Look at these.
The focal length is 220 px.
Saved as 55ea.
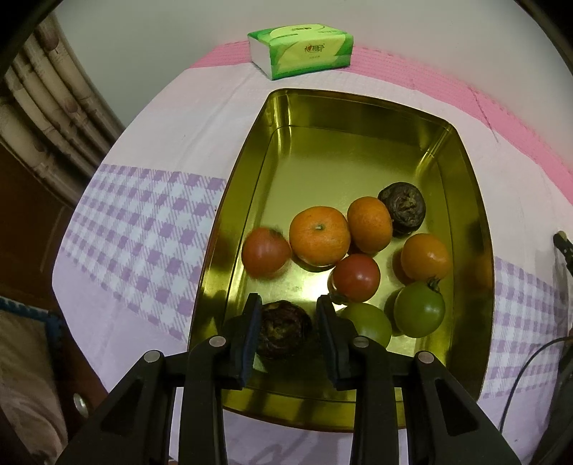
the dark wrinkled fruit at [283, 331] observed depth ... 4.5in
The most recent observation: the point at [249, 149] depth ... 5.6in
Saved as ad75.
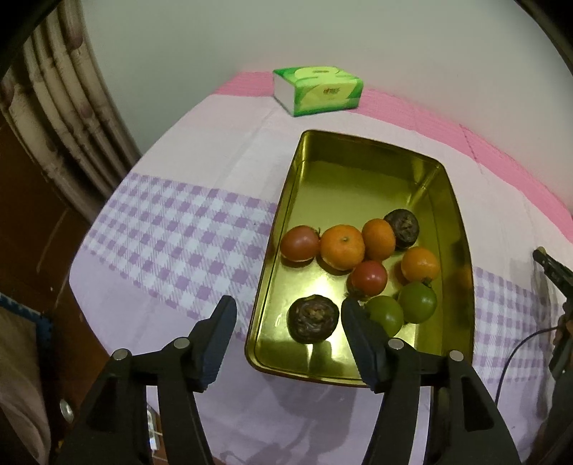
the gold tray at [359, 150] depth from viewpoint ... 9.0in
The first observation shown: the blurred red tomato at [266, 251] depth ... 5.0in
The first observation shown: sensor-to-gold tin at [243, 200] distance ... 6.0in
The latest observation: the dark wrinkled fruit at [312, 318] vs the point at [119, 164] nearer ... the dark wrinkled fruit at [312, 318]
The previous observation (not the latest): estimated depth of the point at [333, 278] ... 5.2in
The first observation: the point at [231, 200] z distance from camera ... 5.1in
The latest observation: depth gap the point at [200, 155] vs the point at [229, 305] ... 6.6in
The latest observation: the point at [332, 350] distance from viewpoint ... 6.3in
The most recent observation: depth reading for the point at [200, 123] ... 12.3in
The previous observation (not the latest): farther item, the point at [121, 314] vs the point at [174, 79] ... the point at [174, 79]
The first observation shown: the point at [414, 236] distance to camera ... 5.2in
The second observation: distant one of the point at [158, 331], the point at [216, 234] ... the point at [216, 234]
